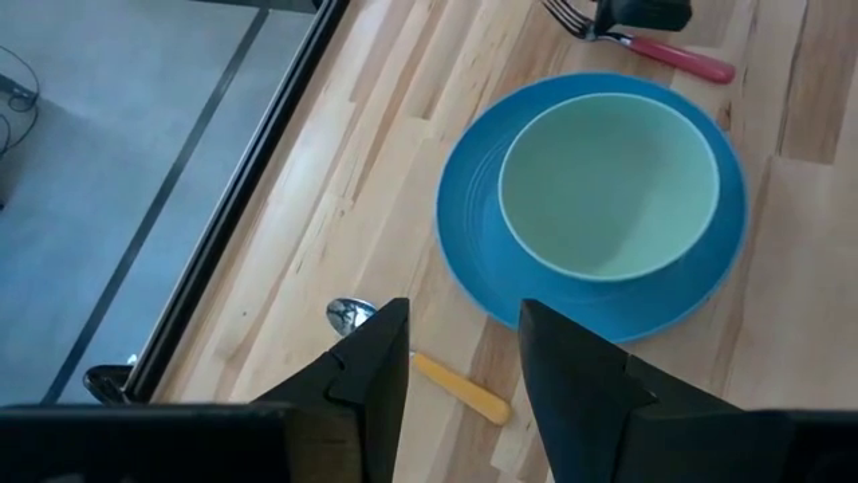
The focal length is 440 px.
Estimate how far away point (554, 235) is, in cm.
35.3
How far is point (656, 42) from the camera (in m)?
0.41
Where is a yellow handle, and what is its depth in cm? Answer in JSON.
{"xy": [472, 395], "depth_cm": 36.7}
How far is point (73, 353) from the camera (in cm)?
179.2
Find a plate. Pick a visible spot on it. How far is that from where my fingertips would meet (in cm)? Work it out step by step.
Where the fingertips would meet: at (472, 320), depth ≈ 11.0 cm
Plate: at (630, 309), depth ≈ 33.8 cm
Forward = object depth − fingertip depth = 33.8 − 11.0 = 22.8 cm
Right of the fingertips ≈ 14.5 cm
Down from the fingertips ≈ 3.1 cm
Straight-line distance = √(forward² + right² + down²) = √(22.8² + 14.5² + 3.1²) = 27.2 cm
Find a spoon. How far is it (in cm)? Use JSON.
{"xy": [350, 313], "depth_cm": 41.3}
